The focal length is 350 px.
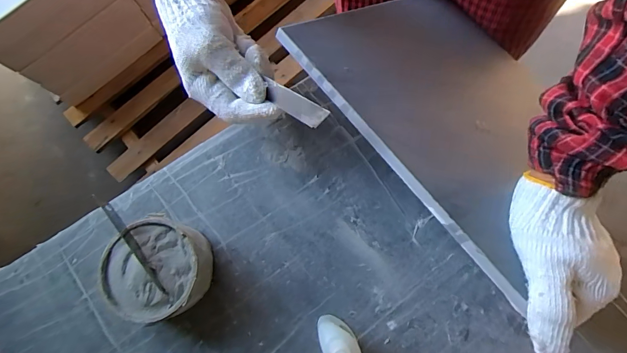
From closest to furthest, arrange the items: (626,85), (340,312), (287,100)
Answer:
(626,85) < (287,100) < (340,312)

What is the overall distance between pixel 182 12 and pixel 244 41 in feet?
0.175

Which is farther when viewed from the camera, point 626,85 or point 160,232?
point 160,232

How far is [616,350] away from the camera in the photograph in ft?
0.998

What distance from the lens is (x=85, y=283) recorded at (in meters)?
0.345

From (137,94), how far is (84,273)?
2.723 ft

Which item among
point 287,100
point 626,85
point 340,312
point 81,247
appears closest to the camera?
point 626,85

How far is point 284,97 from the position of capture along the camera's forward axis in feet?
0.925

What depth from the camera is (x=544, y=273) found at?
239 millimetres

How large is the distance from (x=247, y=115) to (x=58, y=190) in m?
1.199

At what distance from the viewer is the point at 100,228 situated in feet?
1.176

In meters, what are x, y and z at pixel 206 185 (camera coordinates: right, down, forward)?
(-0.109, 0.009, 0.356)

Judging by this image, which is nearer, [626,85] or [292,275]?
[626,85]

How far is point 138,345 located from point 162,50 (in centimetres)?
96.2

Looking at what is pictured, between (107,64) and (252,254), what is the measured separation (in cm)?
99.2

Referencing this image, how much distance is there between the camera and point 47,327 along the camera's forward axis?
0.338 m

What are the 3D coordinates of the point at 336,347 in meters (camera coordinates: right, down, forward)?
(0.016, 0.120, 0.248)

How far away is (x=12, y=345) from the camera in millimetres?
337

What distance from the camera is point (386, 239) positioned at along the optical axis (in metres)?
0.335

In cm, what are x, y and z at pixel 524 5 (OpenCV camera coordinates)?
(25.0, -20.3, 41.0)

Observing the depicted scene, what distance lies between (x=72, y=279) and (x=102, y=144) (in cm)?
78.5

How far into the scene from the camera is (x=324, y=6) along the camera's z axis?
106.6 centimetres

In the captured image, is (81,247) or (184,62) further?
(81,247)
